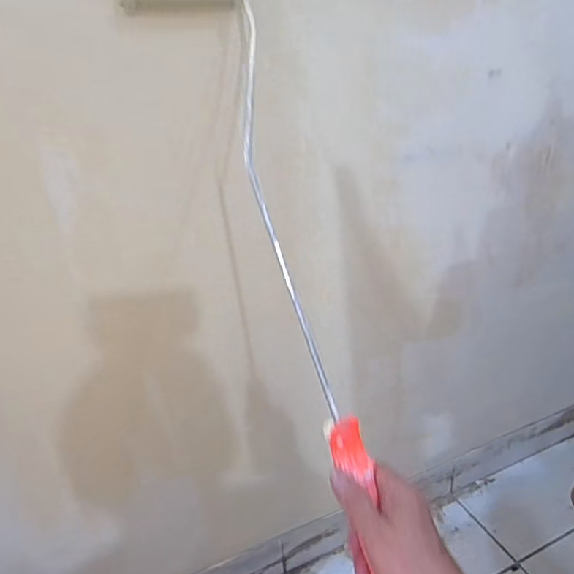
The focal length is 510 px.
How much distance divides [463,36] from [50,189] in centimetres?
53.7

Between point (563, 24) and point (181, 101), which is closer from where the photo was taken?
point (181, 101)

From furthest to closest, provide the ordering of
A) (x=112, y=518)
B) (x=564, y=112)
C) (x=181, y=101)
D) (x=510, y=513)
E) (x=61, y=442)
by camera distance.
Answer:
1. (x=510, y=513)
2. (x=564, y=112)
3. (x=112, y=518)
4. (x=61, y=442)
5. (x=181, y=101)

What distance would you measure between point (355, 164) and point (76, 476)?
0.56 m

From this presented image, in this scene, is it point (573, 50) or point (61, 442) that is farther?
point (573, 50)

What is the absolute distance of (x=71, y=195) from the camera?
587 millimetres

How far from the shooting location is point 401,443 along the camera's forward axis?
3.038ft

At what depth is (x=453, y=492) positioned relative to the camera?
1102 millimetres

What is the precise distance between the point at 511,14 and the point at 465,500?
94.1 cm

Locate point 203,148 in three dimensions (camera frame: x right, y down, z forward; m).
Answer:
(-0.088, -0.151, 0.615)

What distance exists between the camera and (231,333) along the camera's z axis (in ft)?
2.35

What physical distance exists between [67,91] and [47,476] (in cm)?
46.7

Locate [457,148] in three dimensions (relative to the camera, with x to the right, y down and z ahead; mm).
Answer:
(253, -199, 752)

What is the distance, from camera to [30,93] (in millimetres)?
547

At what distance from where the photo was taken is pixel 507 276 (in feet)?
3.04

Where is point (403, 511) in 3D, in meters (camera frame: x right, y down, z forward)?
(0.088, 0.168, 0.361)

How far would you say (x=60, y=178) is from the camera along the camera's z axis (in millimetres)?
579

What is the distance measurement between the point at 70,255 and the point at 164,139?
0.16 m

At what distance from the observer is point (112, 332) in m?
0.64

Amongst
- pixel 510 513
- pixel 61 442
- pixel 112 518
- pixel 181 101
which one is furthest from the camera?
pixel 510 513

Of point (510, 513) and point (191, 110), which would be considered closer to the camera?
point (191, 110)

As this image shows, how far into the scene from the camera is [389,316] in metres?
0.82

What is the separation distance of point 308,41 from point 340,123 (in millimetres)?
98
